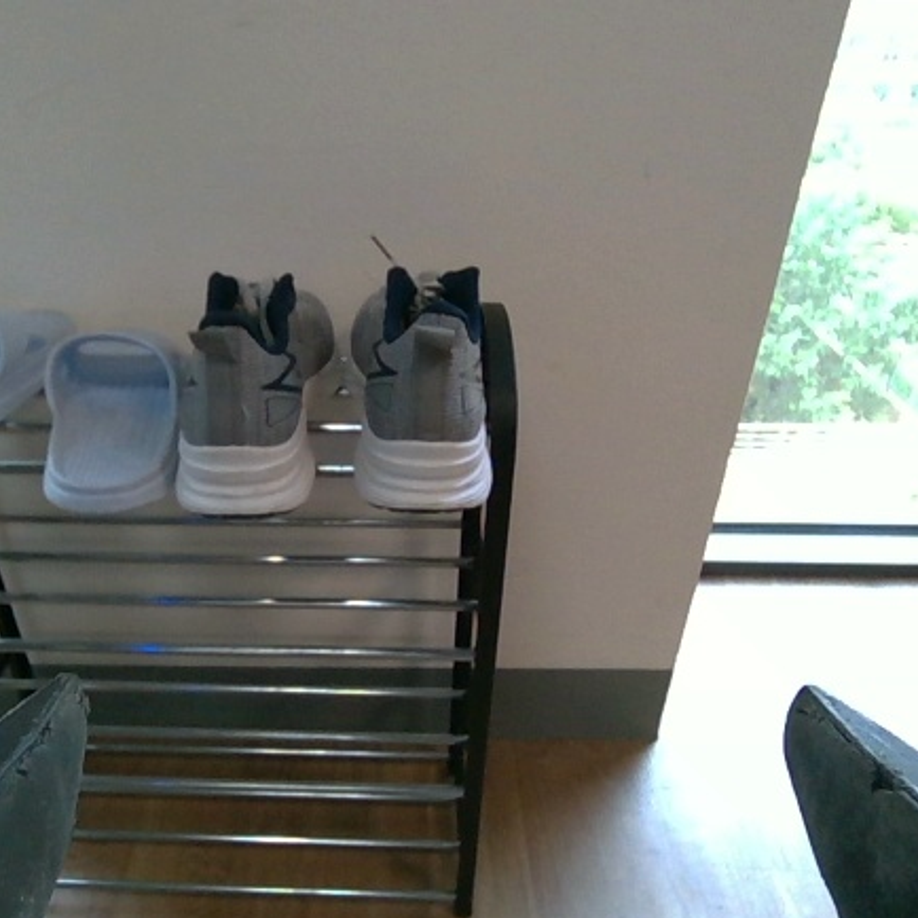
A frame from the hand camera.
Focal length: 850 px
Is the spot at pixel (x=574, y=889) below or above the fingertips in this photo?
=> Below
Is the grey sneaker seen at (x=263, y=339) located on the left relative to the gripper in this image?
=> Yes
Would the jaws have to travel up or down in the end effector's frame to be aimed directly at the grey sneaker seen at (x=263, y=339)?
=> Down
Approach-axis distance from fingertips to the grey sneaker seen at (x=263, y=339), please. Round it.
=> 40 cm
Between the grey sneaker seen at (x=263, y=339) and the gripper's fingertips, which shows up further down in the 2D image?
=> The gripper's fingertips
